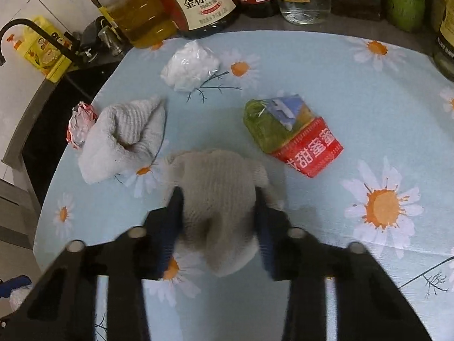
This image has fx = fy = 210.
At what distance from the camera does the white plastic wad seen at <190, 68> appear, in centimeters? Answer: 18.7 cm.
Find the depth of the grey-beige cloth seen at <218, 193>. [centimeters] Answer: 10.3 cm.
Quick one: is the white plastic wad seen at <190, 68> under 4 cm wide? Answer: No.
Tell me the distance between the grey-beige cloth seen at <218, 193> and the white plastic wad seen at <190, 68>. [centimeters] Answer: 12.9 cm.
